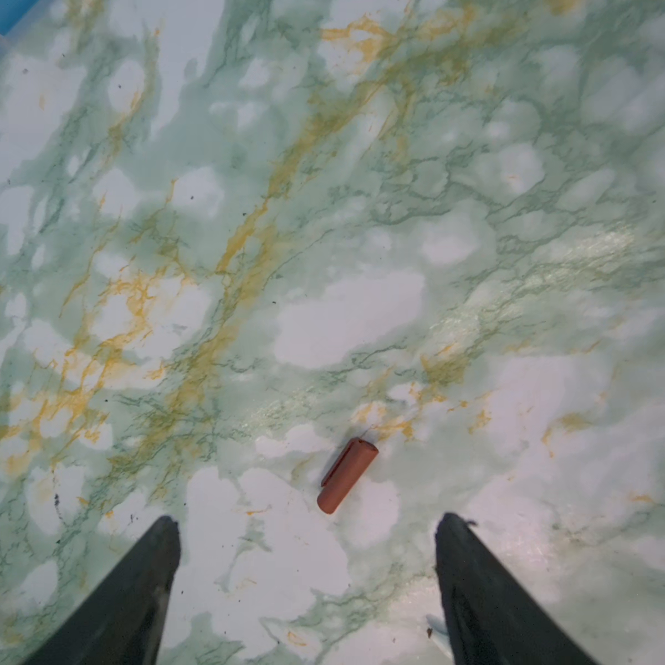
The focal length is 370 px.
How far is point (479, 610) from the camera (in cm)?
6.1
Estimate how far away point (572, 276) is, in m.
0.167
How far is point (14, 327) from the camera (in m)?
0.250
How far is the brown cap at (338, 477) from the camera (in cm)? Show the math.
True size ≈ 4.3 cm
Edges: (318, 505), (367, 440)
Apparent size = √((367 − 318)² + (505 − 440)²) = 81 px
Depth = focal length × true size / apparent size = 370 × 4.3 / 81 = 19.6 cm
